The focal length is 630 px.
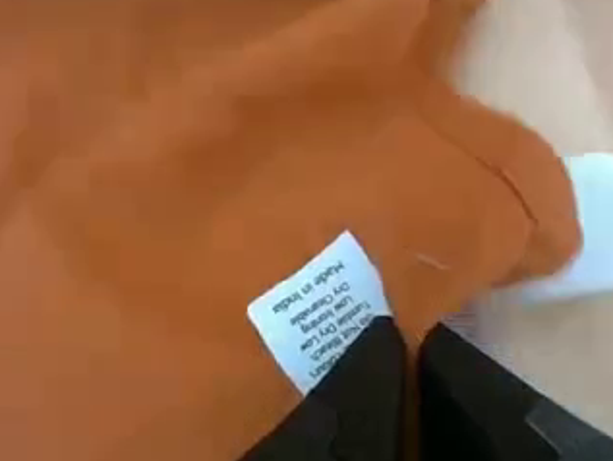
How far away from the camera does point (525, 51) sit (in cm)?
19.7

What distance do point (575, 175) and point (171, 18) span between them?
131 mm

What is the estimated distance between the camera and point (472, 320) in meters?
0.172

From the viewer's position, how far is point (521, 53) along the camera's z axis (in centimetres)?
19.7

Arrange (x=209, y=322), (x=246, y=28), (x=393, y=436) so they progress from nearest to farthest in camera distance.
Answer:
1. (x=393, y=436)
2. (x=209, y=322)
3. (x=246, y=28)

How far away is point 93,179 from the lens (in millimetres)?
180

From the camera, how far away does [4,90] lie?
7.56 inches

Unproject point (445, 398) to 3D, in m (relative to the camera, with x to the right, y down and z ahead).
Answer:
(0.017, 0.021, 0.077)

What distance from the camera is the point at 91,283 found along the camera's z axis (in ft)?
0.566

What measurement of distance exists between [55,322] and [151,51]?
84 mm

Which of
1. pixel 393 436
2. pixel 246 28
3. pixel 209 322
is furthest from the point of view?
pixel 246 28

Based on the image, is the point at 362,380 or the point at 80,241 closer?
the point at 362,380

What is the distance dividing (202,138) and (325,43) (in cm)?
4.4

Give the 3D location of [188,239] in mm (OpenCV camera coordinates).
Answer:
(-32, 2, 174)

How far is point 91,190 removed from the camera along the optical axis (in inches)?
7.04

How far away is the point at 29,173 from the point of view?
185 millimetres

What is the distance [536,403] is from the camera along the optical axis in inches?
2.80

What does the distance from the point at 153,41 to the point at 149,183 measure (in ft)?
0.154

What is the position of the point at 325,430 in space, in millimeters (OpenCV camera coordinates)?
(2, 21, 65)

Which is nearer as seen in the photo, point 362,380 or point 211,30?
point 362,380

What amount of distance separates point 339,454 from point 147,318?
0.384 feet

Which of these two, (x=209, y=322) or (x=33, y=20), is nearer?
(x=209, y=322)
